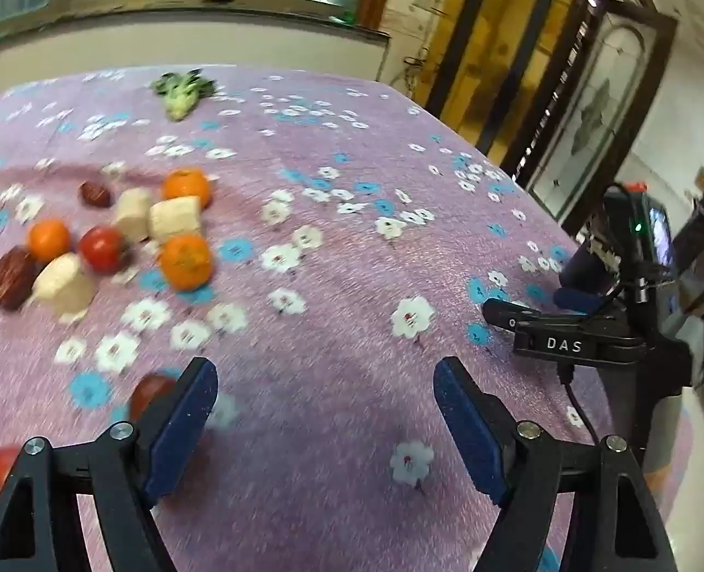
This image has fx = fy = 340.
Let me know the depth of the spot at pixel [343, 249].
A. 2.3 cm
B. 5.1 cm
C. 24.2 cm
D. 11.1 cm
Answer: C
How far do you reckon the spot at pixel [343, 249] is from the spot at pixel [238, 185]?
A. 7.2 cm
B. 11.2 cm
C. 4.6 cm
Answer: B
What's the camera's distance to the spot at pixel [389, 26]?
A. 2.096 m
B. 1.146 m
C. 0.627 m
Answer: B
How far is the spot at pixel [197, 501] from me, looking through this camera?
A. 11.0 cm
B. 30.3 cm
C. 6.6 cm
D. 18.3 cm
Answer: A
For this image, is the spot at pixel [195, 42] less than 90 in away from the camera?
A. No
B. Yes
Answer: B
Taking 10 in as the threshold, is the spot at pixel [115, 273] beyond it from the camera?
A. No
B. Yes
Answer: A
